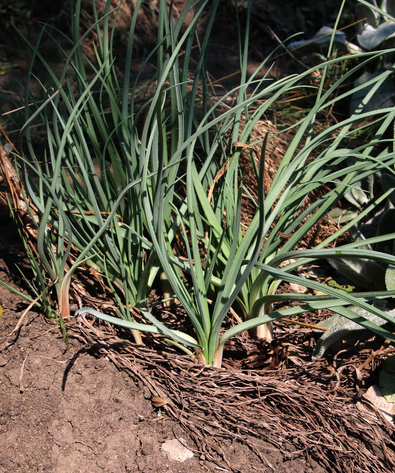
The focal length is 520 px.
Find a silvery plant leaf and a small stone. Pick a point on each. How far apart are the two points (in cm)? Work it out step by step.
Silvery plant leaf: at (327, 40), depth ≈ 71.2 cm
Small stone: at (176, 450), depth ≈ 45.9 cm
Gap across the image ≈ 49.7 cm
Depth gap = 71.2 − 45.9 = 25.3 cm
Total distance = √(gap across the image² + depth gap²) = √(49.7² + 25.3²) = 55.8 cm
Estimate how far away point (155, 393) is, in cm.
48.6
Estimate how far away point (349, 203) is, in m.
0.692
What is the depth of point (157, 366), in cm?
49.3
